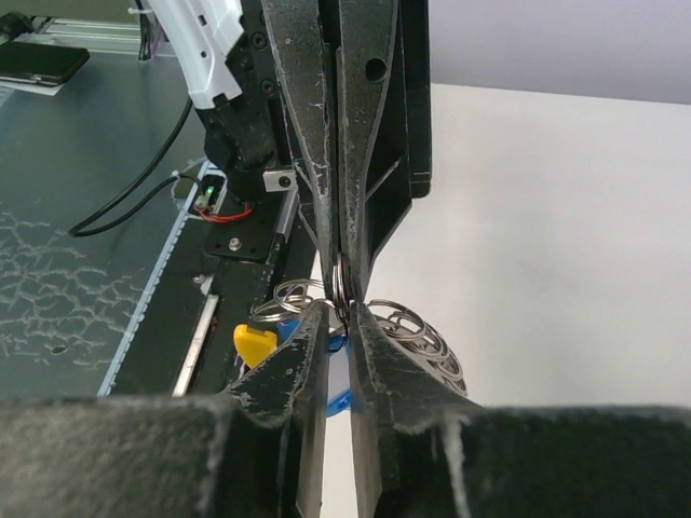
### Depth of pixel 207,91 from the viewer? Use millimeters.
408 millimeters

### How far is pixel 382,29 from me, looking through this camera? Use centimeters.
16.3 centimeters

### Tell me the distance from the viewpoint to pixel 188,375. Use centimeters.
43.5 centimeters

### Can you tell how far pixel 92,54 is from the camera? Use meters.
0.726 meters

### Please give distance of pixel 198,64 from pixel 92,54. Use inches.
17.9 inches

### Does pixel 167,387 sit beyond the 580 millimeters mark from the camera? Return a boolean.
false

